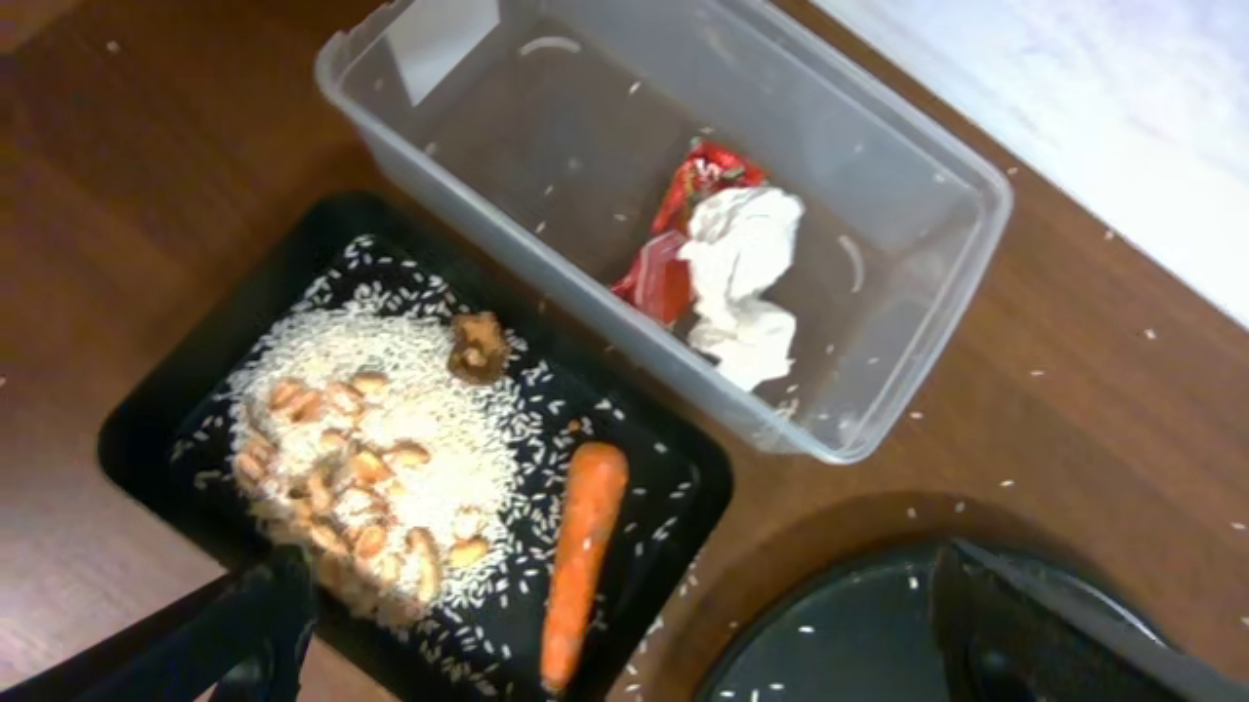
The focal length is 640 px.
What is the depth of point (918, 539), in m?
0.381
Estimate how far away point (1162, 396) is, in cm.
43.0
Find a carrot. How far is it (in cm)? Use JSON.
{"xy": [582, 566], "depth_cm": 32.7}
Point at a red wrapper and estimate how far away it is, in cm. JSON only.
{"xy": [682, 195], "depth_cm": 39.8}
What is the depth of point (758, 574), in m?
0.364
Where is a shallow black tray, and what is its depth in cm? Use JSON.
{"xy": [186, 390], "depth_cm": 33.2}
